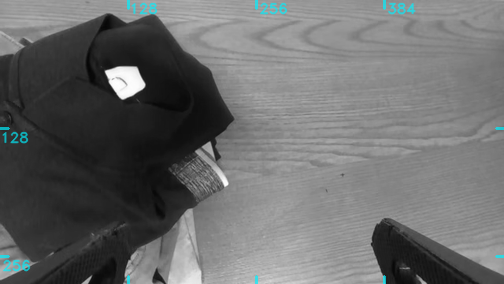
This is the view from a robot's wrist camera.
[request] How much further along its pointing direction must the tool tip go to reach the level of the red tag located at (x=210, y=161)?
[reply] roughly 18.6 cm
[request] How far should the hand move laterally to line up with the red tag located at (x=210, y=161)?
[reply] left: 5.0 cm
